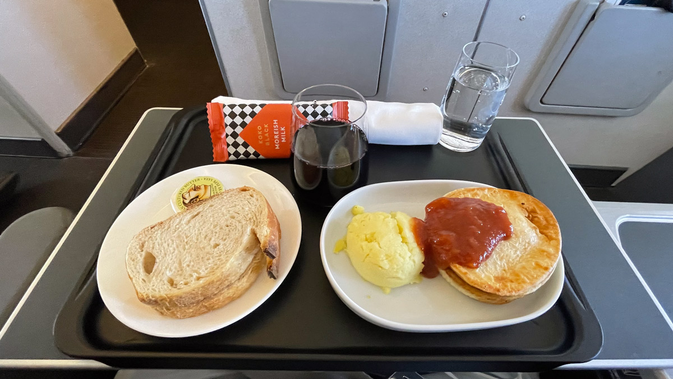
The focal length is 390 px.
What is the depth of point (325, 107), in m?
0.386
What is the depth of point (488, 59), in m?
0.430
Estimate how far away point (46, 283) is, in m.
0.329
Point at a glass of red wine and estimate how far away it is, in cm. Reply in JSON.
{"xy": [327, 144], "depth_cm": 33.1}
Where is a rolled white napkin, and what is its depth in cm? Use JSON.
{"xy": [388, 122], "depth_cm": 40.8}
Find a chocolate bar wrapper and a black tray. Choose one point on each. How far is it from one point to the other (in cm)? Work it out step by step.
Chocolate bar wrapper: pixel (261, 127), depth: about 38.9 cm
Black tray: pixel (317, 305), depth: about 30.9 cm
Difference in the image plane: about 16.4 cm
Depth difference = 38.9 - 30.9 = 8.0 cm
Total distance = sqrt(difference in the image plane^2 + depth difference^2) = sqrt(16.4^2 + 8.0^2) = 18.2 cm
